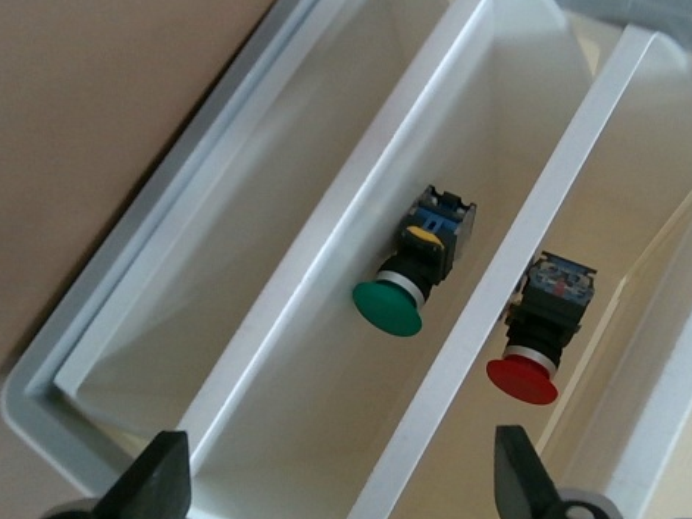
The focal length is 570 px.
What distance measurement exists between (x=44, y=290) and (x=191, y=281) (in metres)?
0.059

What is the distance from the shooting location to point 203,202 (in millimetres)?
253

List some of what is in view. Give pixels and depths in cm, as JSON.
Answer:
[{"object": "green-capped button", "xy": [413, 269], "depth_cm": 28.2}, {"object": "red button", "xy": [538, 334], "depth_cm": 29.5}]

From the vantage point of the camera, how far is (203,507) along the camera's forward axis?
21.5 cm

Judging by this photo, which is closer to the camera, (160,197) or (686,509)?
(160,197)

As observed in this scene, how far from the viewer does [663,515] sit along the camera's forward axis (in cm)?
30.0

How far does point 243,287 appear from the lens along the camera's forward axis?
11.33 inches

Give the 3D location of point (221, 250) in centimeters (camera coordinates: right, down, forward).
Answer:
(-5.8, -0.4, 26.9)

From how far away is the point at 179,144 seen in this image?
253 mm

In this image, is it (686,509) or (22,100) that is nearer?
(22,100)

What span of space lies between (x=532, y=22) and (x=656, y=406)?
16.9cm

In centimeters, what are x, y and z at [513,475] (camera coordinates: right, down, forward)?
(3.8, 4.8, 12.8)

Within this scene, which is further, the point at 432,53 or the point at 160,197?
the point at 160,197

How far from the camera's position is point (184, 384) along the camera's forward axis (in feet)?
0.933

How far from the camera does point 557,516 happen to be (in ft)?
0.350

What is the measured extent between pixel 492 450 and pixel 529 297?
0.223 meters

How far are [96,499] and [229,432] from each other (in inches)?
1.96

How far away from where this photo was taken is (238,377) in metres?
0.208
